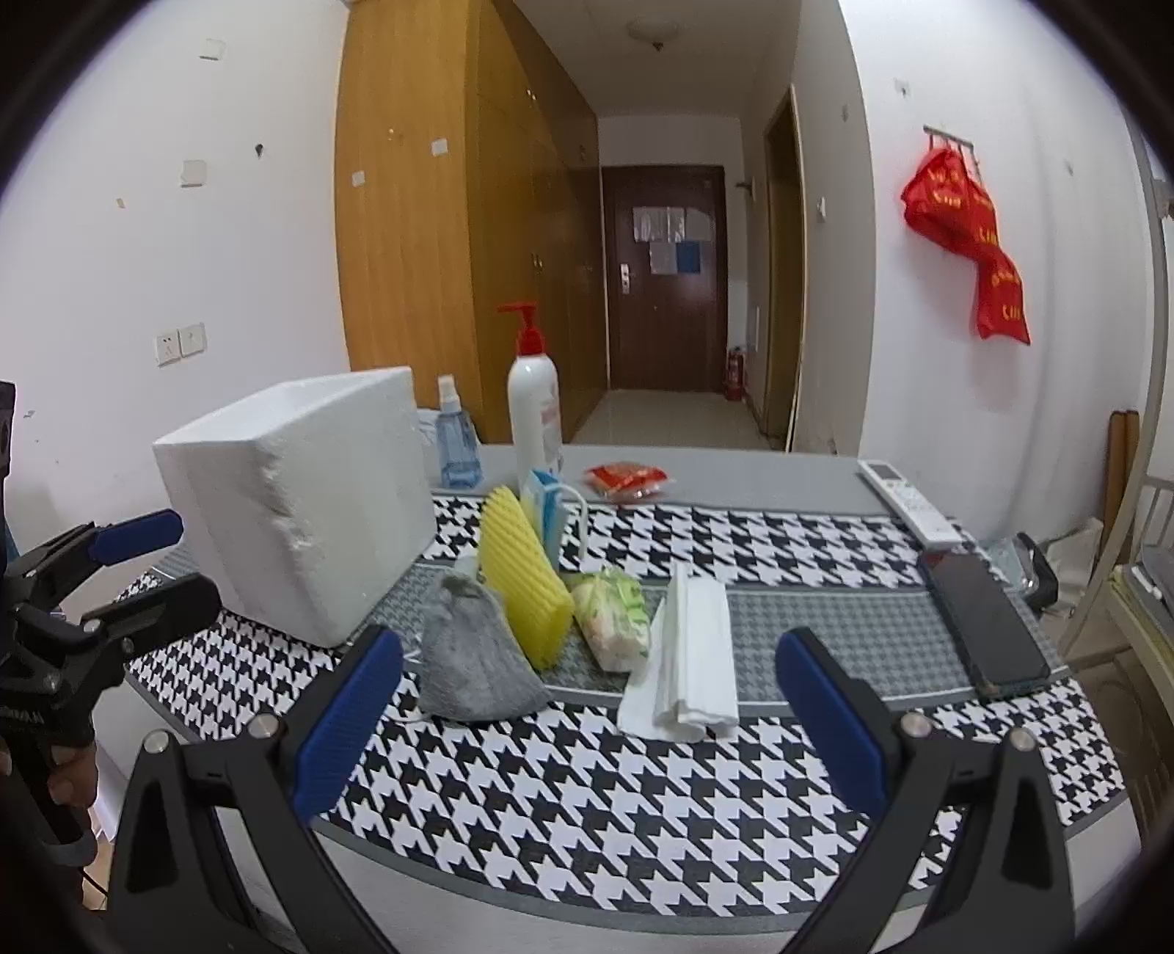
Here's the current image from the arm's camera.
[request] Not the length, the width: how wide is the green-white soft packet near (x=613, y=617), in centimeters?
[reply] 4.3 centimeters
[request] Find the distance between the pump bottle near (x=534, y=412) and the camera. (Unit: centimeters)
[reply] 41.9 centimeters
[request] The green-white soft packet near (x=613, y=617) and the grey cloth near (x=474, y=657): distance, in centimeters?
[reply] 8.3 centimeters
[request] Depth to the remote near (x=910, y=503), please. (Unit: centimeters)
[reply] 38.1 centimeters
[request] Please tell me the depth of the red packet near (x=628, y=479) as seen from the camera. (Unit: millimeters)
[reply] 448 millimeters
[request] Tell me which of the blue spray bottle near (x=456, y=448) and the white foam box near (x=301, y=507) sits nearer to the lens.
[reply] the white foam box
